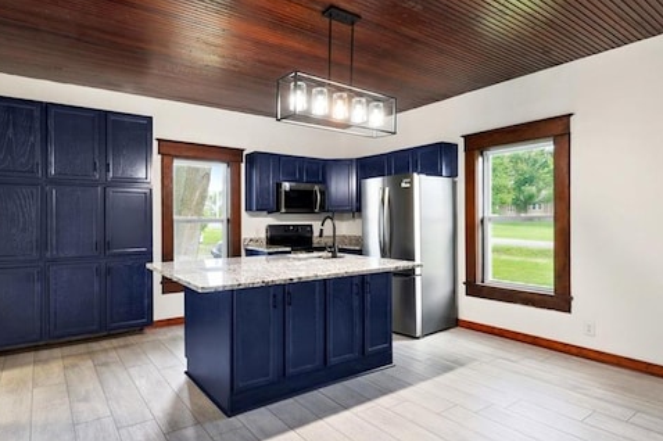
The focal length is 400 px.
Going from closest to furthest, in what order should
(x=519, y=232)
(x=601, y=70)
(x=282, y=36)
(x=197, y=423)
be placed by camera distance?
1. (x=197, y=423)
2. (x=282, y=36)
3. (x=601, y=70)
4. (x=519, y=232)

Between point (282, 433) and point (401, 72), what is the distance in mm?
3399

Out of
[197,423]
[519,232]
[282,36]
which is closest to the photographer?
[197,423]

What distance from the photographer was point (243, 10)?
2774 millimetres

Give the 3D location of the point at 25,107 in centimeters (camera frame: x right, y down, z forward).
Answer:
(-283, -104, 344)

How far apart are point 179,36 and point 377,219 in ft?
9.32

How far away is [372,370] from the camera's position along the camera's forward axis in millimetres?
3423

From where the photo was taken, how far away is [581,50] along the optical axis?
3.76m

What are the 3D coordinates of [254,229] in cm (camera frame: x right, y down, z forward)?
(-107, 12, 544)

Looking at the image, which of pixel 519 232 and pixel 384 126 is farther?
pixel 519 232

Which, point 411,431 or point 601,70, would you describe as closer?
point 411,431

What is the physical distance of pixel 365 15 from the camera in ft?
9.60

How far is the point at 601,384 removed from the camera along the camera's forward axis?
10.8 feet

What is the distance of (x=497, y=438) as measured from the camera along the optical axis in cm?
244

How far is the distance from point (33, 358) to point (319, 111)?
132 inches

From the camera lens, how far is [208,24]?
2.94 meters

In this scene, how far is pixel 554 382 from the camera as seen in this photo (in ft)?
10.9

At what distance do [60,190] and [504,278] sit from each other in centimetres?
468

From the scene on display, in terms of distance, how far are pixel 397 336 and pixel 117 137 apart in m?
3.66

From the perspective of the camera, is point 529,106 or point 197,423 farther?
point 529,106

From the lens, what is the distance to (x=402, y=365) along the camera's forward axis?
3587 mm

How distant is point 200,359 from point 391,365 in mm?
1629

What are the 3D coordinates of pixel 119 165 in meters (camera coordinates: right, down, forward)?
(-2.21, -0.57, 3.99)
